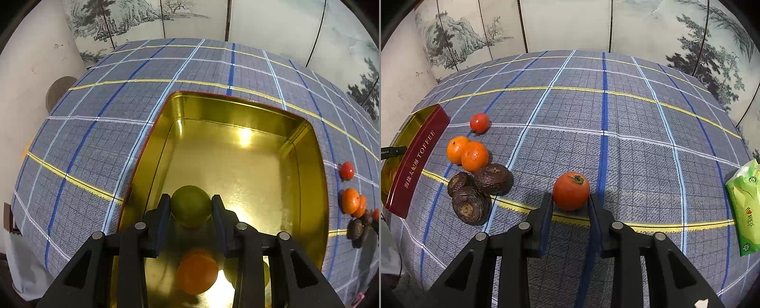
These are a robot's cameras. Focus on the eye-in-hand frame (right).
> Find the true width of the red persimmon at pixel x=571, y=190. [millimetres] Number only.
30
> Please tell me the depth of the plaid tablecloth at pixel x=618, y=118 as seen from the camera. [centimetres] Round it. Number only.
20
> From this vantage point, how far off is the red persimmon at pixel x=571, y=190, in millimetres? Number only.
107
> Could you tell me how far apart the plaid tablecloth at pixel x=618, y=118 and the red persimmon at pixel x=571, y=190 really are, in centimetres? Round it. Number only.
14
